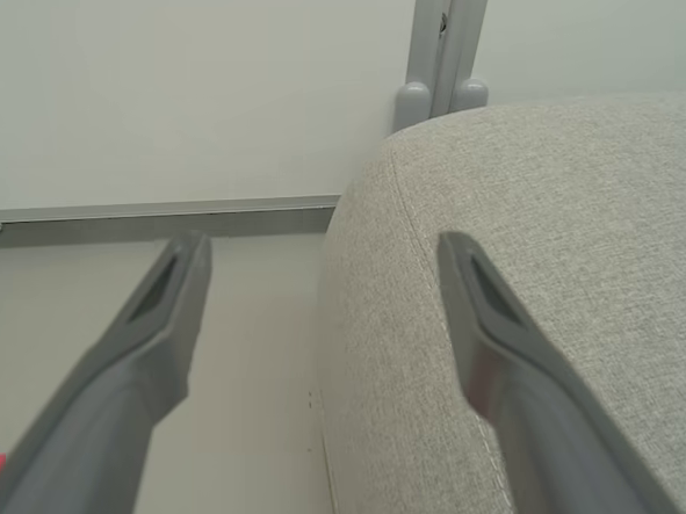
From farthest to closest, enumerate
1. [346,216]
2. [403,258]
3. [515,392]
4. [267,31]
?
1. [267,31]
2. [346,216]
3. [403,258]
4. [515,392]

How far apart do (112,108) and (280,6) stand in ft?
0.73

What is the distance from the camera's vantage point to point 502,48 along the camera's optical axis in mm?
640

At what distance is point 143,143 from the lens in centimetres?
65.3

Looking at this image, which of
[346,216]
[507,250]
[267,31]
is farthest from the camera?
[267,31]

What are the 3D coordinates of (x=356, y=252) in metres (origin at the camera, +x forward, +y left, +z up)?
(0.355, -0.009, 0.003)

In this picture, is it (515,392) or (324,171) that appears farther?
(324,171)

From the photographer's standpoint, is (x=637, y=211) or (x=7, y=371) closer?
(x=637, y=211)

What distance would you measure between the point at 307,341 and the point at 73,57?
15.90 inches

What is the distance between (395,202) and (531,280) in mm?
103

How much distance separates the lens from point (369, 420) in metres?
0.30

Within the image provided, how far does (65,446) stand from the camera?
6.7 centimetres

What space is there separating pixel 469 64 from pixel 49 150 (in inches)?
19.69

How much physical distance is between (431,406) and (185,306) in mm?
187

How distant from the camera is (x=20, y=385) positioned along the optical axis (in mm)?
599

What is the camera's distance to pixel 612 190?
0.30 metres

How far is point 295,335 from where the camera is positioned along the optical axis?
2.199 feet

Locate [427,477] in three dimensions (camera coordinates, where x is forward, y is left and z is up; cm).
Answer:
(24.5, -3.4, -9.0)

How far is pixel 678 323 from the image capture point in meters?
0.24

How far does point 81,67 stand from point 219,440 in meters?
0.41

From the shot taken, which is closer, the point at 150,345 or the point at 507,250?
the point at 150,345

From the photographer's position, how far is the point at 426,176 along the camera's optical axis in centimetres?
34.3

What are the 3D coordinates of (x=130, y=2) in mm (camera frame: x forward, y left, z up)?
(543, 215, 257)
